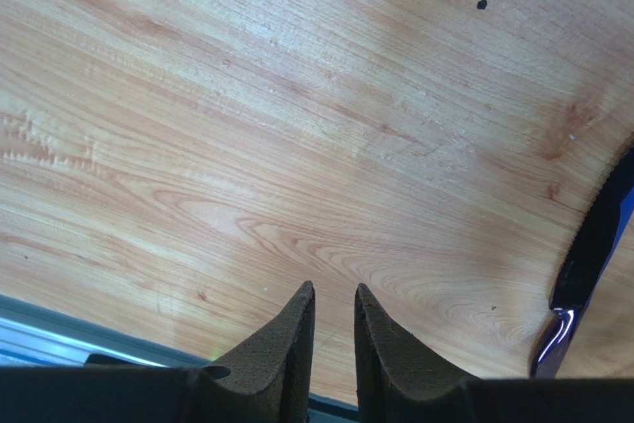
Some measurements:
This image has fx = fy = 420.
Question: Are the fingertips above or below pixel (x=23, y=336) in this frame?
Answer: above

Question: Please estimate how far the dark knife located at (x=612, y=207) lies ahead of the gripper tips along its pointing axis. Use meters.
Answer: 0.045 m

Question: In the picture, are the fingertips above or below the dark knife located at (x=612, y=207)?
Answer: below

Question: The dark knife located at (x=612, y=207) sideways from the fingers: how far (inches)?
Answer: 4.7 in to the right

